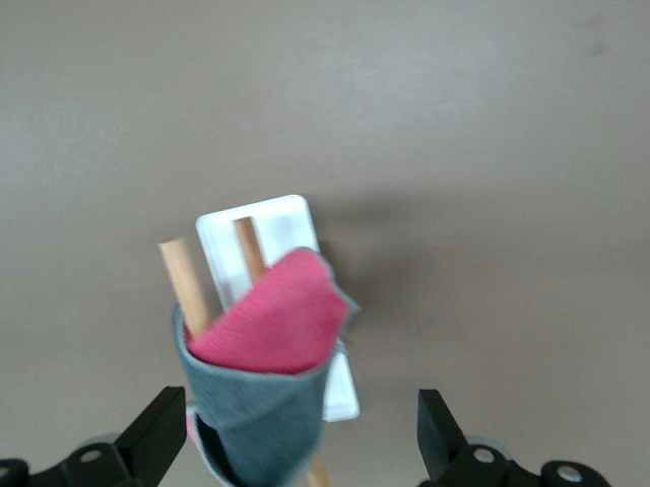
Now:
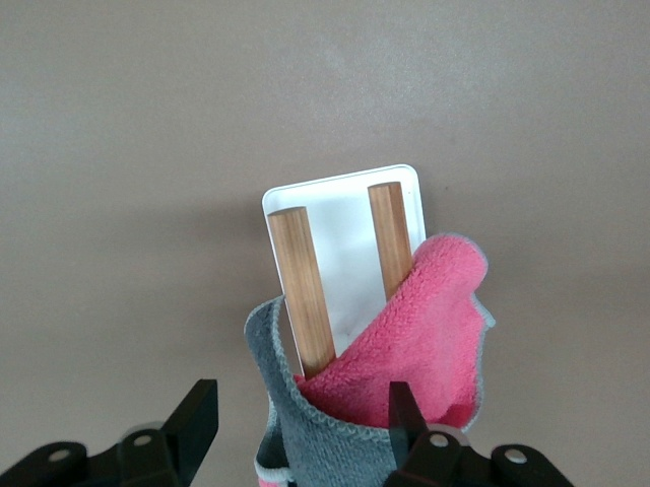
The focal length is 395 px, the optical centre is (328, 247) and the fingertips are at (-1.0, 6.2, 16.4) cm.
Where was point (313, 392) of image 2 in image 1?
[194, 349]
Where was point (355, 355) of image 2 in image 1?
[220, 327]
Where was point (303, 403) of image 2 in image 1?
[188, 356]
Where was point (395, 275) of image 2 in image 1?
[254, 276]
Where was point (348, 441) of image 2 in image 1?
[217, 379]
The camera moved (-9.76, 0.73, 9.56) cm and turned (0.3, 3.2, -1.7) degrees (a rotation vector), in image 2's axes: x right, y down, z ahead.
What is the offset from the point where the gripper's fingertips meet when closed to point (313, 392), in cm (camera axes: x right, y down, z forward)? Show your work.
Match in image 1: (194, 349)
Lens distortion: small
Without the rotation = (194, 349) rotated by (-0.3, -3.2, 1.7) degrees = (166, 349)
Parallax in x = 166 - 313 = -147 px
Pixels from centre = 166 - 328 = -162 px
Depth = (focal length * move right - pixels from centre * move ahead) / parallax = (395 * (-9.76) - (-162) * 9.56) / (-147) = (-3855.2 - (-1548.72)) / (-147) = -2306.48 / (-147) = 15.7 cm
Right of the camera = (x - centre x) * depth / focal length = (313 - 328) * 15.7 / 395 = -0.6 cm
Down from the camera = (y - centre y) * depth / focal length = (392 - 247) * 15.7 / 395 = 5.8 cm
Offset = (right, down, depth) - fingertips = (-0.6, 5.8, 15.7) - (-1.0, 6.2, 16.4) = (0.4, -0.4, -0.7) cm
Between the fingers? yes
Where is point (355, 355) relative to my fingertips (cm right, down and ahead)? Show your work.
Match in image 1: (220, 327)
Lens distortion: small
Without the rotation = (220, 327) rotated by (-0.3, -3.2, 1.7) degrees = (193, 327)
Parallax in x = 193 - 355 = -162 px
Pixels from centre = 193 - 328 = -135 px
Depth = (focal length * move right - pixels from centre * move ahead) / parallax = (395 * (-9.76) - (-135) * 9.56) / (-162) = (-3855.2 - (-1290.6)) / (-162) = -2564.6 / (-162) = 15.8 cm
Right of the camera = (x - centre x) * depth / focal length = (355 - 328) * 15.8 / 395 = 1.1 cm
Down from the camera = (y - centre y) * depth / focal length = (355 - 247) * 15.8 / 395 = 4.3 cm
Offset = (right, down, depth) - fingertips = (1.1, 4.3, 15.8) - (-1.0, 6.2, 16.4) = (2.1, -1.9, -0.6) cm
Between the fingers? no
